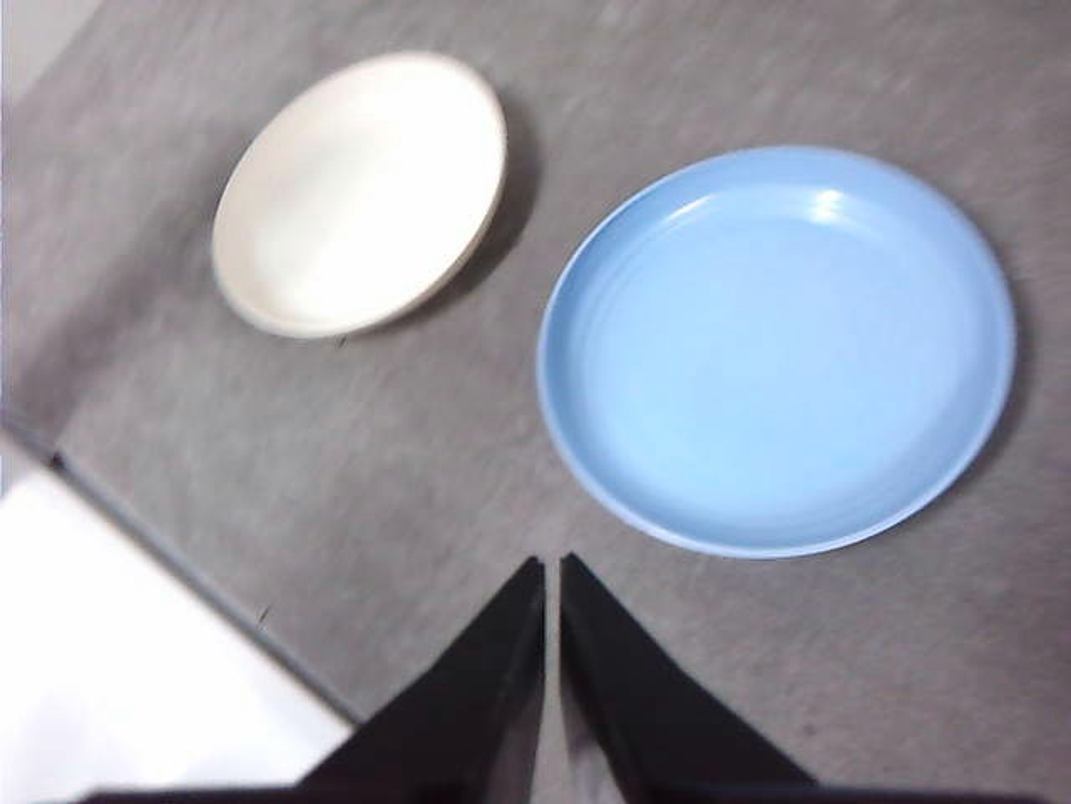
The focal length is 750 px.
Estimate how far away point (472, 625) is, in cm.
9.7
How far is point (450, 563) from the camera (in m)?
0.368
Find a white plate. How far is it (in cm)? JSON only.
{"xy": [360, 191], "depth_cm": 48.3}
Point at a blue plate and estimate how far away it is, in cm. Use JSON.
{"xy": [778, 350], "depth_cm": 35.1}
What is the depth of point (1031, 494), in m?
0.298
